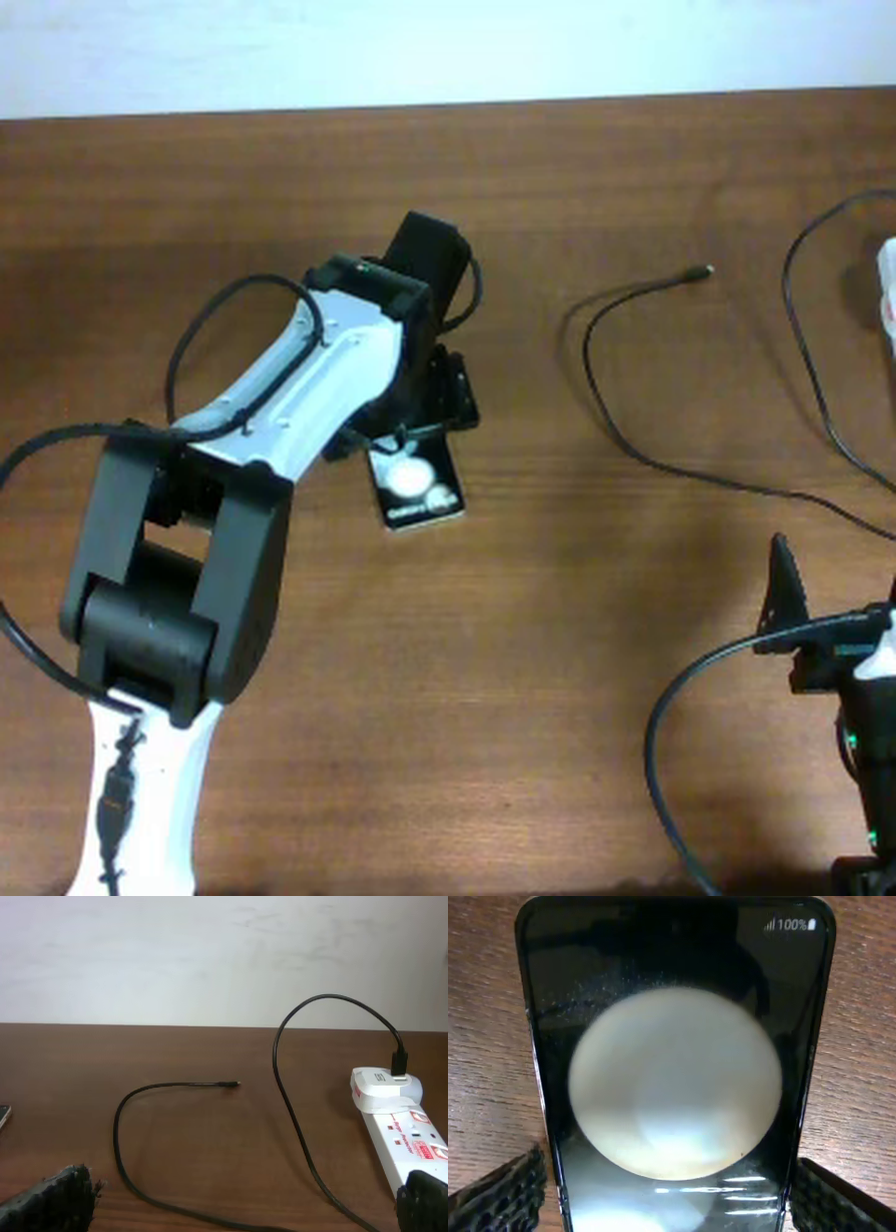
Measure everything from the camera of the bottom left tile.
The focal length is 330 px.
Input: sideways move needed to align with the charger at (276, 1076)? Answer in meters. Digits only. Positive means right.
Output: 0.036
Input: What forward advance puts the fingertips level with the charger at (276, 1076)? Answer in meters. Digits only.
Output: 0.355
